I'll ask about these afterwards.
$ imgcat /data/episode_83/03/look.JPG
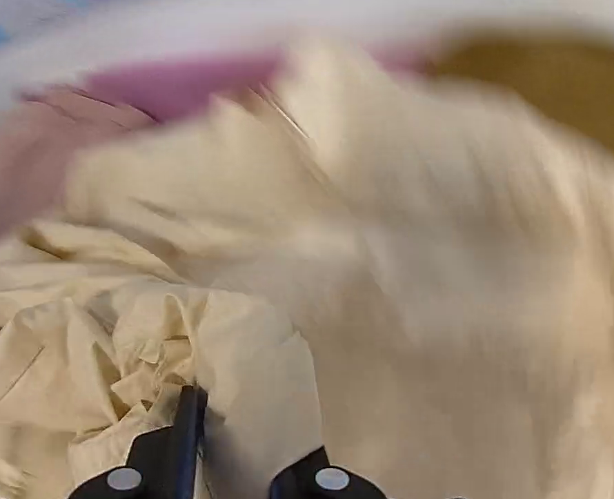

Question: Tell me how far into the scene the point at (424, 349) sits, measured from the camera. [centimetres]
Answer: 18.7

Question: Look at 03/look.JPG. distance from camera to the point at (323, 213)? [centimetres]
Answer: 24.6

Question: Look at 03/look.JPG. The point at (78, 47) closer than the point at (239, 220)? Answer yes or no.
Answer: no

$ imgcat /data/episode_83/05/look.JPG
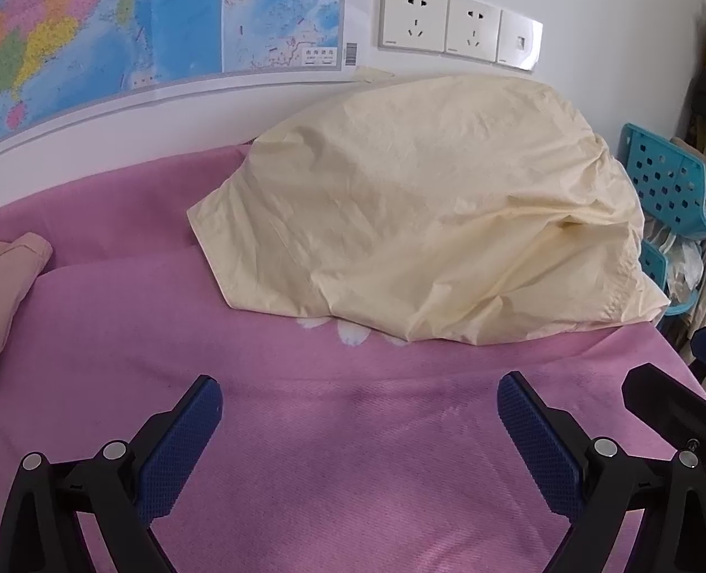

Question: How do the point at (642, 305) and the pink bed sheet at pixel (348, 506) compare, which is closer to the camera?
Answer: pink bed sheet at pixel (348, 506)

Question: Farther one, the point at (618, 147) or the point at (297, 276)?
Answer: point at (618, 147)

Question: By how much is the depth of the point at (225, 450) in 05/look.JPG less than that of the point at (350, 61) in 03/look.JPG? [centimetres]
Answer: 7.2

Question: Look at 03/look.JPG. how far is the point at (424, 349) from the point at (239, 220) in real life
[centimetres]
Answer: 14.3

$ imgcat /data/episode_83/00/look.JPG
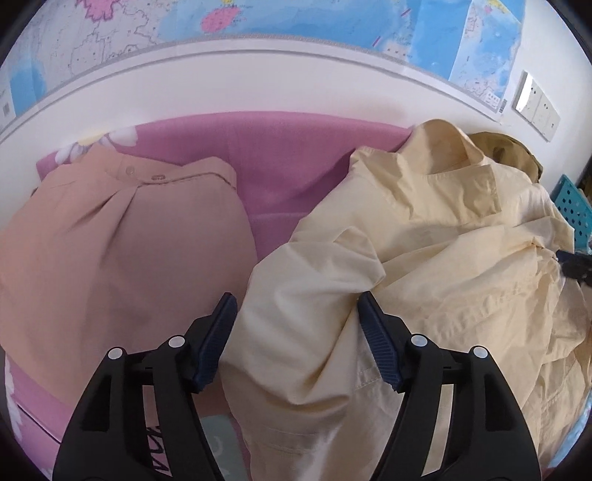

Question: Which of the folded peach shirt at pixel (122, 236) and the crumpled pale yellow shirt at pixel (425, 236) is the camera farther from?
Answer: crumpled pale yellow shirt

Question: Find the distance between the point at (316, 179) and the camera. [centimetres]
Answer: 28.1

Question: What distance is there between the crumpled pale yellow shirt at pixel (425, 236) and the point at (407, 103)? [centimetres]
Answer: 17.3

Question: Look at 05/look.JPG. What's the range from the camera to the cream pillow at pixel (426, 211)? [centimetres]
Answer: 24.2

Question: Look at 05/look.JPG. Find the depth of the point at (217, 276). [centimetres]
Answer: 25.3

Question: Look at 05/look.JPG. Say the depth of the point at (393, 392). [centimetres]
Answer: 20.5

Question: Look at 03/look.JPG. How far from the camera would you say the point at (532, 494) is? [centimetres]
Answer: 13.7

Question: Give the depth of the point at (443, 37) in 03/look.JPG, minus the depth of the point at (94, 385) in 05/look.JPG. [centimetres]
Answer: 7.3

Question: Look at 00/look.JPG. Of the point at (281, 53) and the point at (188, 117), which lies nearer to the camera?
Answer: point at (281, 53)

